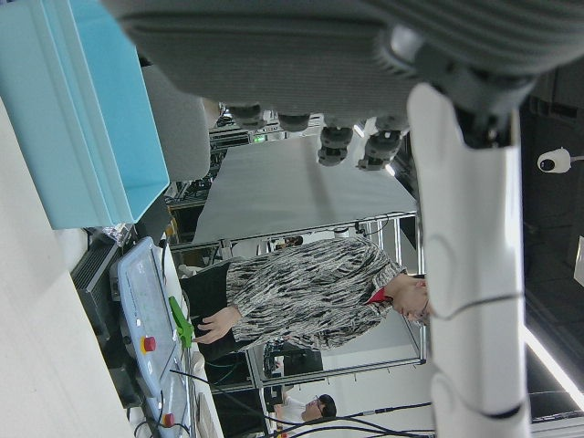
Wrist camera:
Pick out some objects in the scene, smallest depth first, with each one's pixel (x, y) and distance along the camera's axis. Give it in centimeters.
1. light blue plastic bin: [74, 94]; 55.9 cm
2. red emergency stop button: [148, 343]; 83.0 cm
3. red emergency stop button: [168, 421]; 102.7 cm
4. green plastic clamp: [185, 331]; 120.4 cm

